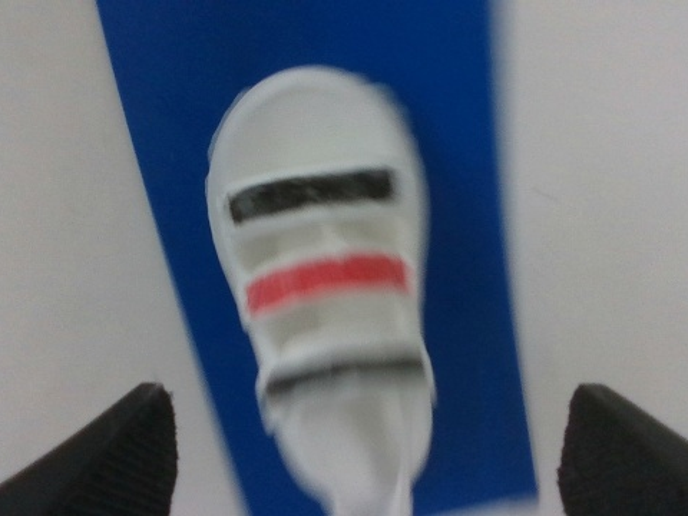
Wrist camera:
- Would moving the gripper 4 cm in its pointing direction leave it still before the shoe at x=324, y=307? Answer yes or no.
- Yes
